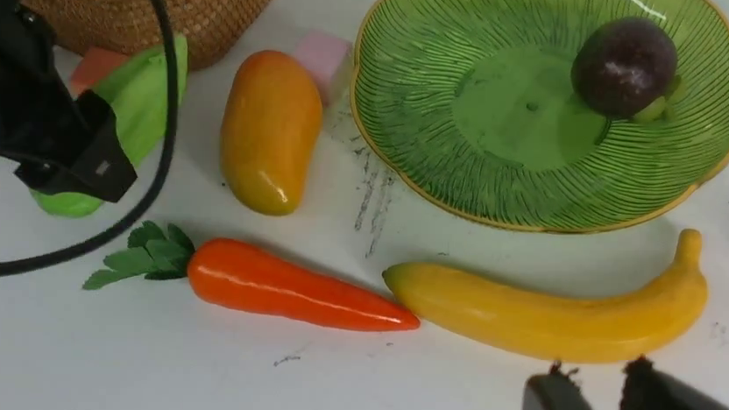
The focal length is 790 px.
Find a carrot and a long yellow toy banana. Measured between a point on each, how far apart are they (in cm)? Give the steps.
Carrot: pixel (245, 280), depth ≈ 47.9 cm
Long yellow toy banana: pixel (545, 326), depth ≈ 44.3 cm
Difference across the image ≈ 17.0 cm
Depth difference = 47.9 − 44.3 = 3.6 cm
Straight-line distance = √(difference across the image² + depth difference²) = √(17.0² + 3.6²) = 17.4 cm
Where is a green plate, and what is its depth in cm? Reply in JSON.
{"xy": [475, 120], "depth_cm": 55.5}
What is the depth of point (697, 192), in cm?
50.9
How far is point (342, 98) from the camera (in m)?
0.584
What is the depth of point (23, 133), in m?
0.379
